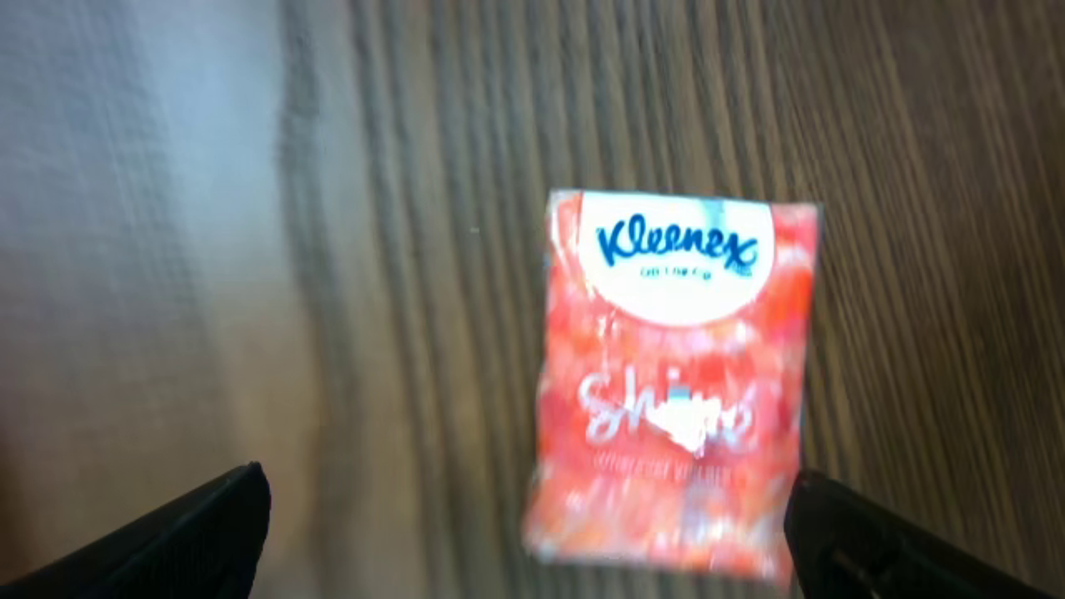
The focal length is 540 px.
Question: Compute the real length of the bag at 683,272. Use a full sentence.
Answer: The object referred to as the bag at 683,272 is roughly 72 millimeters long.

Question: Let's figure out how wide the bag at 683,272 is. Use a full sentence.
Answer: The bag at 683,272 is approximately 50 millimeters in width.

Question: Range to the bag at 683,272? Use a full sentence.
Answer: The bag at 683,272 has a depth from the camera of 104 millimeters.

